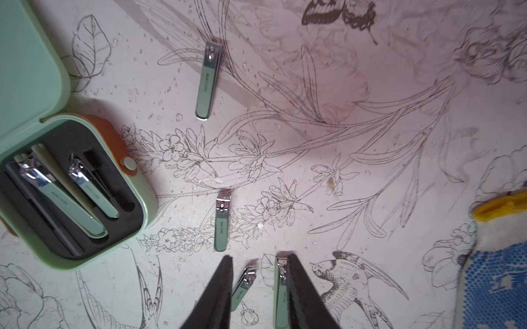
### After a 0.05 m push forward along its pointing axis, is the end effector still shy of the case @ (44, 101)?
Yes.

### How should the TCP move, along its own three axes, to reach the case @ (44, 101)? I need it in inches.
Left 6.8 in, up 2.4 in and forward 3.4 in.

